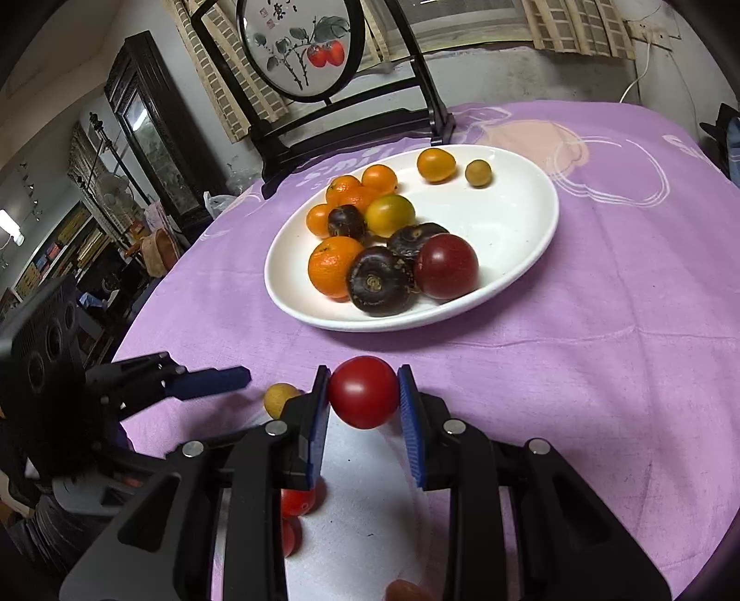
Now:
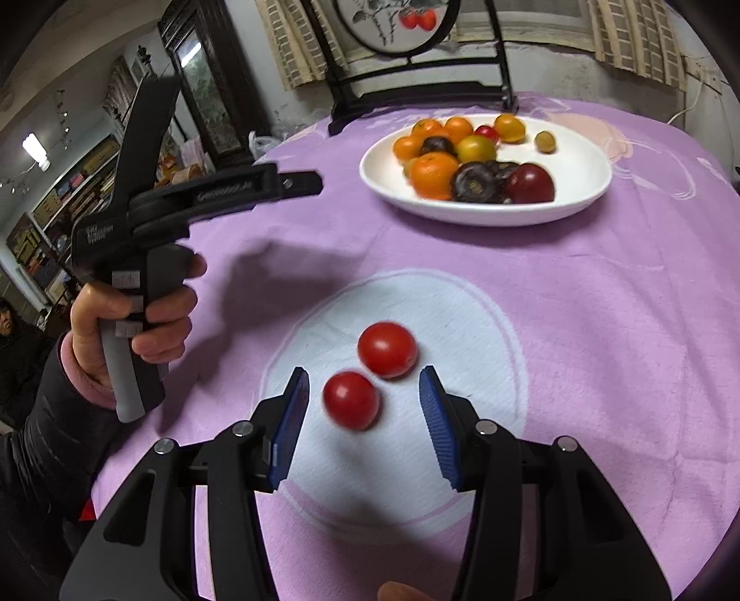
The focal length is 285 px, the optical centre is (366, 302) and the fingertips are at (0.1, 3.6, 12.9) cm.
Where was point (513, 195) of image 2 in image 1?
[421, 283]
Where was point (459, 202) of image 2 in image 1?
[358, 303]
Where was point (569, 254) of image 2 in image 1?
[501, 344]
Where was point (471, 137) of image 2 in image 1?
[382, 196]
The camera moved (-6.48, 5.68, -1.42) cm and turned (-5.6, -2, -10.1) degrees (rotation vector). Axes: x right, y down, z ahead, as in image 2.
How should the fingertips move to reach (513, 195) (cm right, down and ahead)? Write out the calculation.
Same point in image 1: (421, 283)
Lens distortion: too large to triangulate
Depth by eye ~ 17.5 cm
Right of the camera ~ 10.5 cm
Down from the camera ~ -7.7 cm
From the fingertips = (right, down, depth) - fingertips = (10.5, -7.7, 17.5) - (0.1, 3.6, 12.9) = (10.4, -11.3, 4.6) cm
Between the fingers? no
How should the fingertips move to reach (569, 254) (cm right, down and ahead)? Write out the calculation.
Same point in image 1: (501, 344)
Lens distortion: too large to triangulate
Depth by eye ~ 16.1 cm
Right of the camera ~ 14.2 cm
Down from the camera ~ -3.3 cm
From the fingertips = (right, down, depth) - fingertips = (14.2, -3.3, 16.1) - (0.1, 3.6, 12.9) = (14.1, -6.9, 3.2) cm
Between the fingers? no
